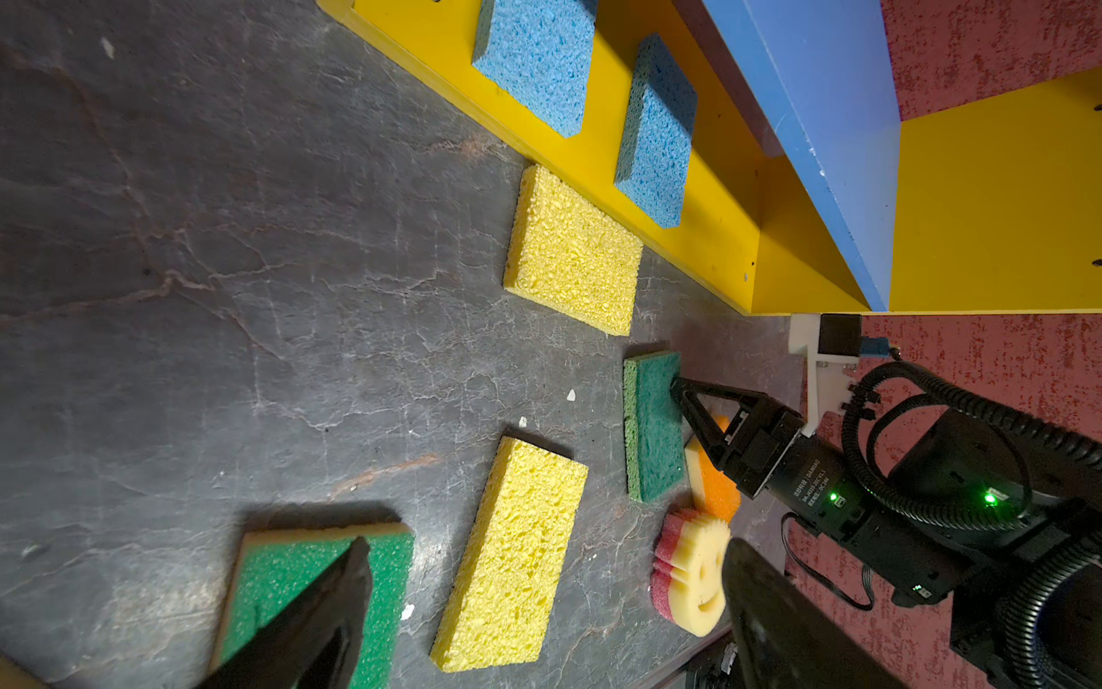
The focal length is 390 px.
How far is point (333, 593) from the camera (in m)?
0.08
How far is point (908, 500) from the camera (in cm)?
23.3
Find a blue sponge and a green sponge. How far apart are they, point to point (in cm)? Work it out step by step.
Blue sponge: at (656, 147), depth ≈ 30.9 cm
Green sponge: at (652, 414), depth ≈ 33.6 cm
Offset across the image ≈ 20.4 cm
Depth offset = 33.6 − 30.9 = 2.7 cm
Total distance = √(offset across the image² + depth offset²) = √(20.4² + 2.7²) = 20.6 cm
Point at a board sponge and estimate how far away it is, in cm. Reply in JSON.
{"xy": [491, 630], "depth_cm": 22.8}
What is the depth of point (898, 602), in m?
0.26
